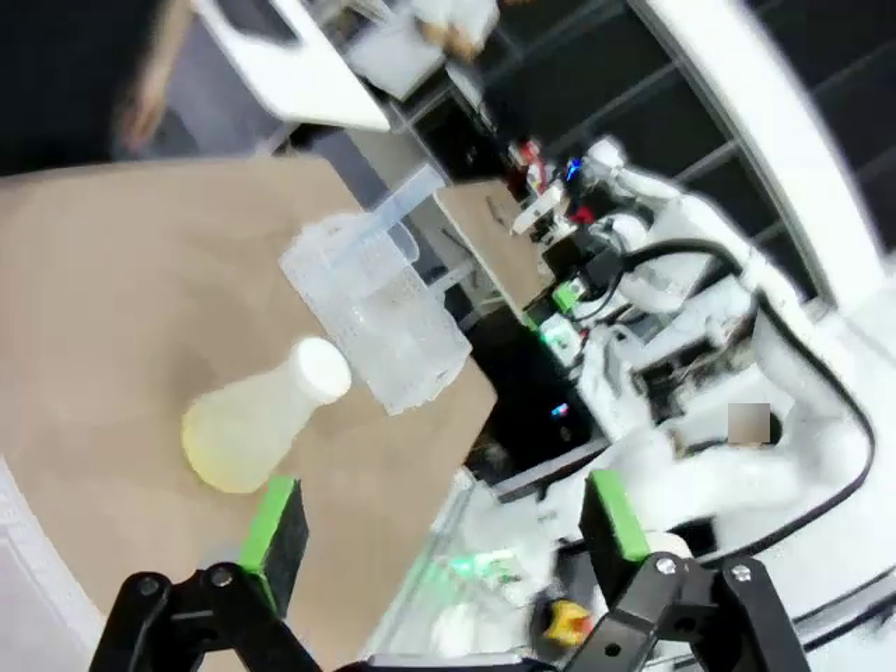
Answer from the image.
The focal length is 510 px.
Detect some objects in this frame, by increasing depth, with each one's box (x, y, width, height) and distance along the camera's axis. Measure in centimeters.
- flask with yellow liquid: [182, 337, 169, 156]; 40.1 cm
- white plastic basket: [280, 167, 190, 247]; 83.1 cm
- yellow object: [543, 599, 49, 49]; 89.6 cm
- white table: [193, 0, 198, 132]; 110.3 cm

